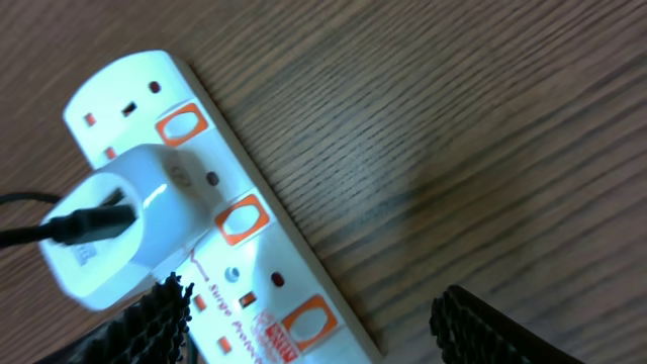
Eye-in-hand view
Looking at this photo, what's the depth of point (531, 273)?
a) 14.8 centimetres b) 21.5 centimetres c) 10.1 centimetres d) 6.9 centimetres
a
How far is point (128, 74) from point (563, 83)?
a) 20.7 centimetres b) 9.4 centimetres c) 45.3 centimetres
a
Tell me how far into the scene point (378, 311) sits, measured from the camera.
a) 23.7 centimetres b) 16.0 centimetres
b
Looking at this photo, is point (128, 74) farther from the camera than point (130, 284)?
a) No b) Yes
b
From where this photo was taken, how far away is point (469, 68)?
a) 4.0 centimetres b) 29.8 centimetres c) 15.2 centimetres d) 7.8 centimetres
c
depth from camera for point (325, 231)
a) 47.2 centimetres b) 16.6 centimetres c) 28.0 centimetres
b
